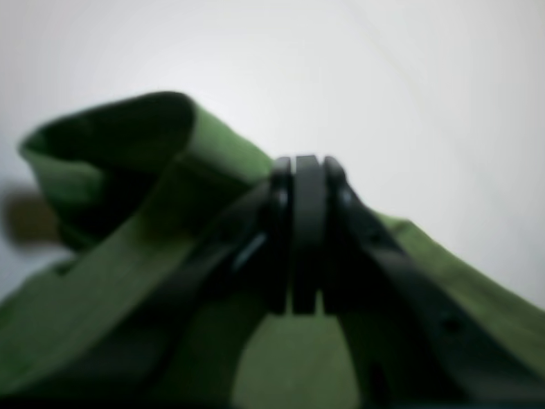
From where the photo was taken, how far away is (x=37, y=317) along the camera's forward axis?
15.6 centimetres

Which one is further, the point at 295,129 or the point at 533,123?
the point at 533,123

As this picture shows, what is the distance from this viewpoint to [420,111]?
0.900 feet

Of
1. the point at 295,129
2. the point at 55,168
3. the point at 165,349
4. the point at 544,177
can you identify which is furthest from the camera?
the point at 544,177

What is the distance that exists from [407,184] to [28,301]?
22.2 centimetres

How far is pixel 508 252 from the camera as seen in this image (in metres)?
0.286

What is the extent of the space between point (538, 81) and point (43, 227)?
1.384 feet

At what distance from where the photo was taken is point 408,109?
270mm

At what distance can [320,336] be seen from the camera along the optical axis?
0.687ft

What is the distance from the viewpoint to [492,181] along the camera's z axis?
293 mm

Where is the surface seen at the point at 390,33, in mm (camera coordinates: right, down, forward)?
(90, -130, 280)

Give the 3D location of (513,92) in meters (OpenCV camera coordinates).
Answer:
(0.221, -0.102, 0.328)

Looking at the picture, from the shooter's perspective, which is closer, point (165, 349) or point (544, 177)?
point (165, 349)

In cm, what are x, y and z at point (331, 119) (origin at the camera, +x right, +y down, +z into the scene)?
(3.9, -5.5, 24.2)

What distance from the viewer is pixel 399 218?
9.70 inches

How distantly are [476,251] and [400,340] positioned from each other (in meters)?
0.243

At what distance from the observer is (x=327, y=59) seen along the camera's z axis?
9.88 inches

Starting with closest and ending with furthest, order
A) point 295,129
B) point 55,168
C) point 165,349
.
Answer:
1. point 165,349
2. point 55,168
3. point 295,129

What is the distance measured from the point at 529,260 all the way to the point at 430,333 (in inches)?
11.98

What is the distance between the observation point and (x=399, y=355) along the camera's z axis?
6.6 centimetres

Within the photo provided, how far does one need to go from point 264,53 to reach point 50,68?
4.49 inches

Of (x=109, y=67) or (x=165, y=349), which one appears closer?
(x=165, y=349)

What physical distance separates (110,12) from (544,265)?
36.5 cm
